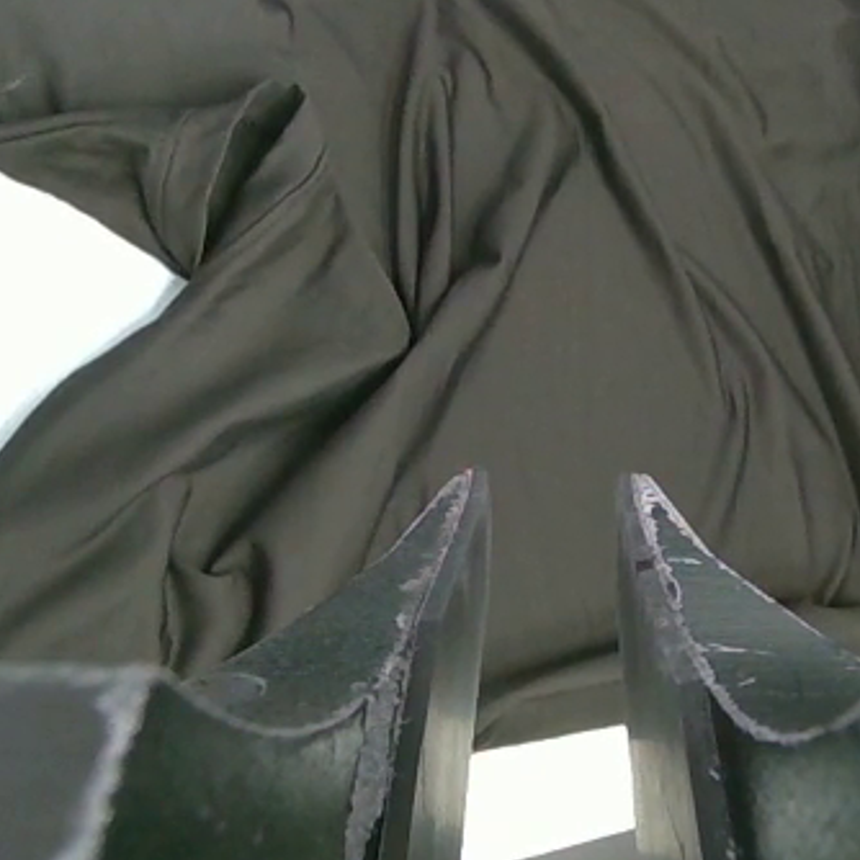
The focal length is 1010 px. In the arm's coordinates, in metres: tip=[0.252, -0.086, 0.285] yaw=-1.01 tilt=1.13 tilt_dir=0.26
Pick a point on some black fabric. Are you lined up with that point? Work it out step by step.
Black fabric: at (536, 176)
Where the gripper would land if it went straight down: (168, 521)
Gap right in the image ≈ 0.160 m
Gap up in the image ≈ 0.165 m
Image right, in the arm's axes = (cos(yaw), sin(yaw)) = (cos(-1.01), sin(-1.01)) = (0.532, -0.847)
Image up, in the arm's axes = (-sin(yaw), cos(yaw)) = (0.847, 0.532)
Move = gap right × image right + gap up × image up = 0.160 × (0.532, -0.847) + 0.165 × (0.847, 0.532) = (0.225, -0.048) m
Goal = tip + move = (0.252, -0.086) + (0.225, -0.048) = (0.477, -0.134) m
Distance to move = √(0.225² + (-0.048)²) = 0.230 m
Lined up (within 0.02 m)? 0.230 ≥ 0.02, so no
